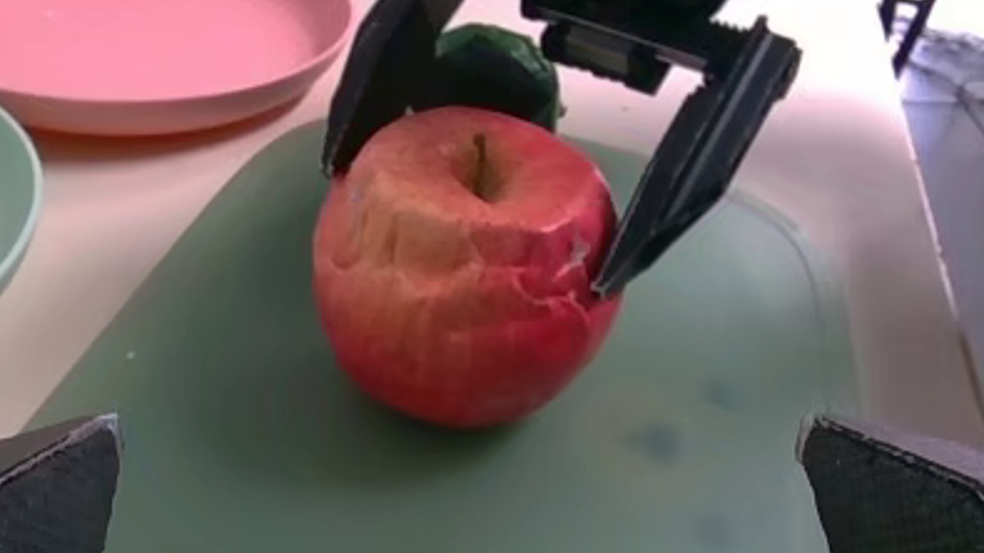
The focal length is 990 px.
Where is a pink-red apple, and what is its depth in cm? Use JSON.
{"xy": [467, 225], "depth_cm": 21.5}
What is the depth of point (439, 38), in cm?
30.1
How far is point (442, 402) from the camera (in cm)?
23.7
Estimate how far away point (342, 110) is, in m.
0.268
